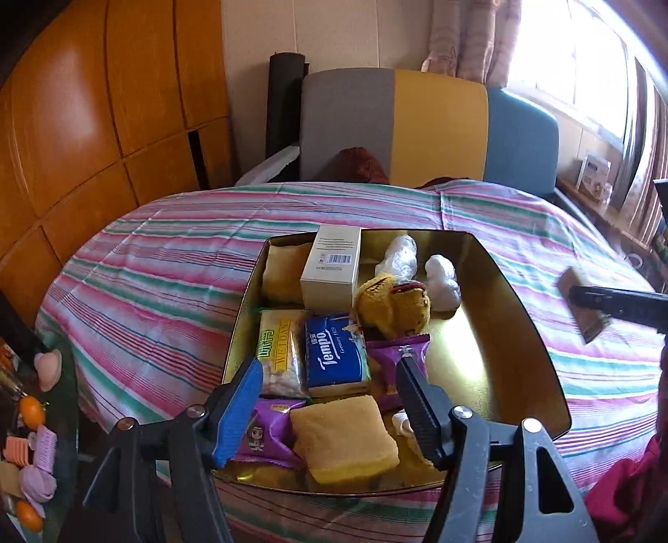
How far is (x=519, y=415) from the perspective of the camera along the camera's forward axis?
17.5 centimetres

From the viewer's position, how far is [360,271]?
0.332m

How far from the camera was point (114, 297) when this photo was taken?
32.4 cm

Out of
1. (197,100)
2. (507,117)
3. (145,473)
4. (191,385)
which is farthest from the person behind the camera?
(197,100)

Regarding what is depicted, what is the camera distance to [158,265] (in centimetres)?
37.8

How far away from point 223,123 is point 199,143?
0.237m

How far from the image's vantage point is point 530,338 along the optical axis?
0.626 feet

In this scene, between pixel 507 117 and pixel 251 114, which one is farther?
pixel 251 114

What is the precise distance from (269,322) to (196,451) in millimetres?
194

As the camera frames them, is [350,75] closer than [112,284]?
No

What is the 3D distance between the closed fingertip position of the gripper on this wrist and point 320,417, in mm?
66

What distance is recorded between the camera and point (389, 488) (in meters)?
0.153

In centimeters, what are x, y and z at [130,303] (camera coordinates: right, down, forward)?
(-31.2, 1.9, 31.4)

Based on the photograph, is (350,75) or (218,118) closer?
(350,75)

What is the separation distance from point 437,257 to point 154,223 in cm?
61.2

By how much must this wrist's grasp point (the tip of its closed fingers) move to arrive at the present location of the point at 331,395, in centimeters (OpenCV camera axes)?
(0.2, 5.3, 7.2)

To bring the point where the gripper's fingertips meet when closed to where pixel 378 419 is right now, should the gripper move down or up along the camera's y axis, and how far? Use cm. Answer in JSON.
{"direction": "down", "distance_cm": 5.7}

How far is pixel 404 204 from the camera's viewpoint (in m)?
0.475

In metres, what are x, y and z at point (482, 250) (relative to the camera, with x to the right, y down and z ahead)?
(0.194, -0.052, 0.282)

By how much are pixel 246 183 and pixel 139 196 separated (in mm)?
482

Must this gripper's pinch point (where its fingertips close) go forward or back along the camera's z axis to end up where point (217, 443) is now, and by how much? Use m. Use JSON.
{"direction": "back", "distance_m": 0.068}

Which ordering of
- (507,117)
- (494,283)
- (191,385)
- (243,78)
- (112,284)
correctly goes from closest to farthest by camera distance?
(191,385), (494,283), (112,284), (507,117), (243,78)

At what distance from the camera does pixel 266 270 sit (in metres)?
0.287

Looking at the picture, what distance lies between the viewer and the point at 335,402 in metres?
0.176

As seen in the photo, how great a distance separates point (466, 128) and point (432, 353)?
942 mm

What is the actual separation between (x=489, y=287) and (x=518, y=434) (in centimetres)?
25.4

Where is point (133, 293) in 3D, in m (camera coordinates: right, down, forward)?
(-0.317, 0.004, 0.328)
